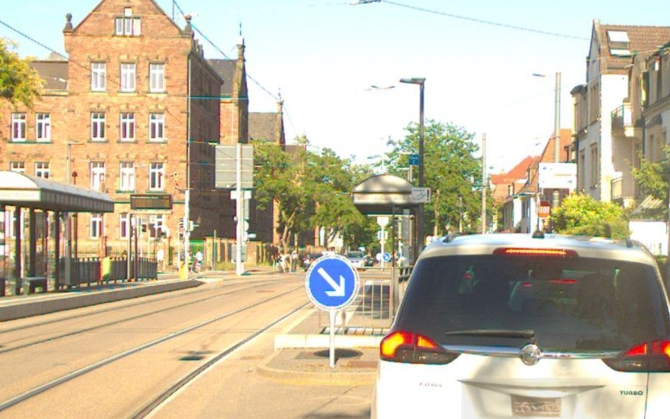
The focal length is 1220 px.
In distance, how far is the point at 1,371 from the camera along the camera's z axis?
16161mm

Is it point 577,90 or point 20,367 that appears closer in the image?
point 20,367

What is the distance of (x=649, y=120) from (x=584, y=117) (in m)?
11.5

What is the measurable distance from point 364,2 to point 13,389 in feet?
32.8

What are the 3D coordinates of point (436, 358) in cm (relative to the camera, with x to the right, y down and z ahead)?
(53, 74, 637)

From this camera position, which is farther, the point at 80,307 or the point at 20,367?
the point at 80,307

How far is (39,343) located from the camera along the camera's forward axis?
21384mm

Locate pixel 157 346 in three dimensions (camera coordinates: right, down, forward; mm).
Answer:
(-2881, 2141, 20385)

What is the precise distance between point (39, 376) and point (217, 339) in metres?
6.72

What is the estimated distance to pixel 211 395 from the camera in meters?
13.3

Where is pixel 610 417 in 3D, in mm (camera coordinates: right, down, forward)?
(1391, 1003, 6066)

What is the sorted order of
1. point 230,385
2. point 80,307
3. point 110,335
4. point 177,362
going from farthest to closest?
point 80,307, point 110,335, point 177,362, point 230,385

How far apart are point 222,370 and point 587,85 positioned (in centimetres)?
5761

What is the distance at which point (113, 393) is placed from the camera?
44.5 ft

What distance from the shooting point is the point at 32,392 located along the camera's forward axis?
13783 millimetres

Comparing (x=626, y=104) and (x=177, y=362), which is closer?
(x=177, y=362)

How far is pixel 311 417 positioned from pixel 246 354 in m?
7.31

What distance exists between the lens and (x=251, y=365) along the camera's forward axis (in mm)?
16505

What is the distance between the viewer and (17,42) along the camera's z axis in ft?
191

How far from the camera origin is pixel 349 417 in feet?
37.4

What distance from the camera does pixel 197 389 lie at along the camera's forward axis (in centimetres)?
1398

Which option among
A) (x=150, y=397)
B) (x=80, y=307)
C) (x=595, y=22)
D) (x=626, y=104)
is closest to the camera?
(x=150, y=397)

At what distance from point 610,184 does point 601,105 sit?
13.7ft
